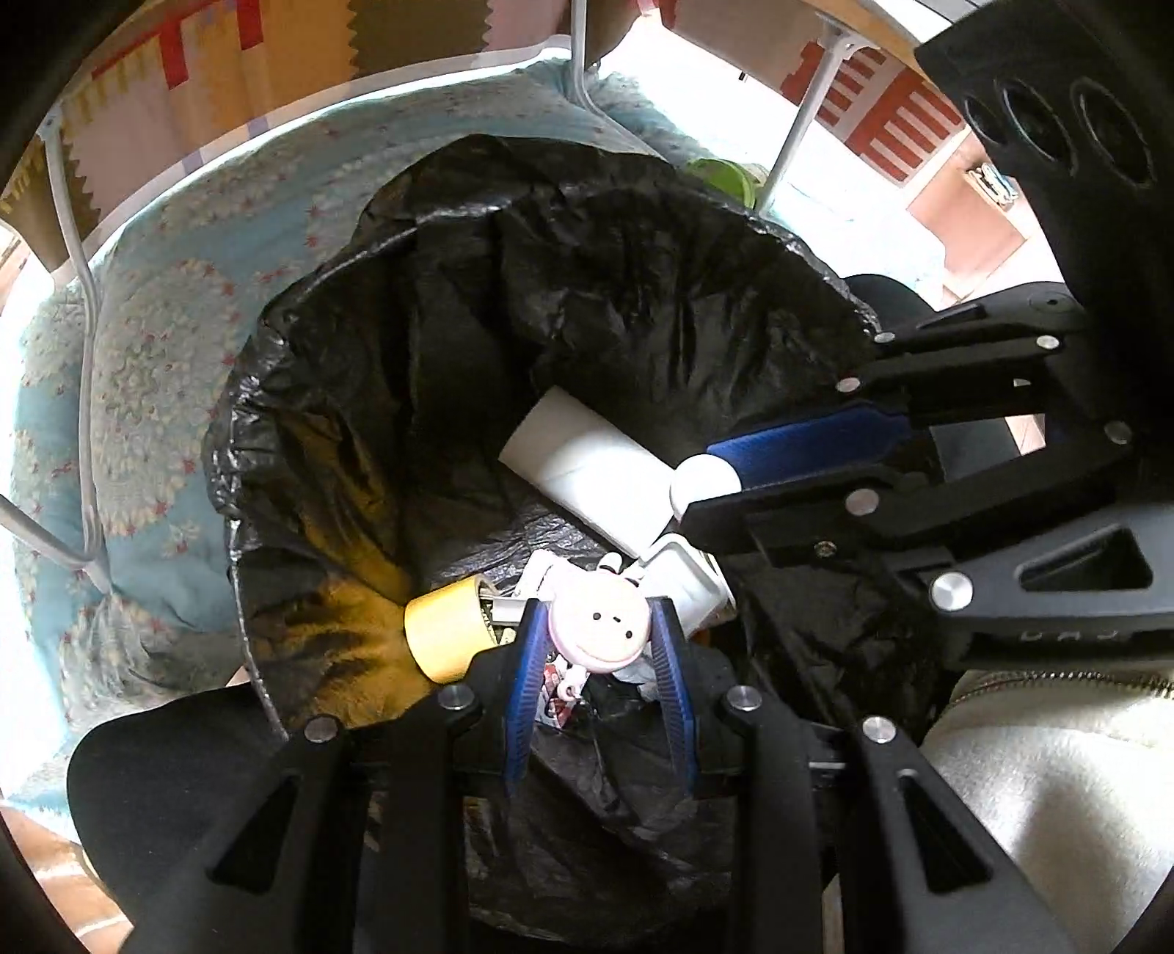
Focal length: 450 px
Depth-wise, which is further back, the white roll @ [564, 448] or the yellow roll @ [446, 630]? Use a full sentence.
Between the white roll @ [564, 448] and the yellow roll @ [446, 630], the one lying at greater depth is the white roll.
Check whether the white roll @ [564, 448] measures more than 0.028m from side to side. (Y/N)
Y
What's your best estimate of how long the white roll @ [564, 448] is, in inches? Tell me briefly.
End to end, the white roll @ [564, 448] spans about 4in.
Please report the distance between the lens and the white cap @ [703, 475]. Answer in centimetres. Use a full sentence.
Looking through the camera, the white cap @ [703, 475] is about 12cm away.
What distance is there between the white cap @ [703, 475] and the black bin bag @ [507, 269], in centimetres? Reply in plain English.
Straight-line distance, the white cap @ [703, 475] to the black bin bag @ [507, 269]: 8cm.
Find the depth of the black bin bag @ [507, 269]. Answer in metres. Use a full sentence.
The camera sees the black bin bag @ [507, 269] at a depth of 0.11m.
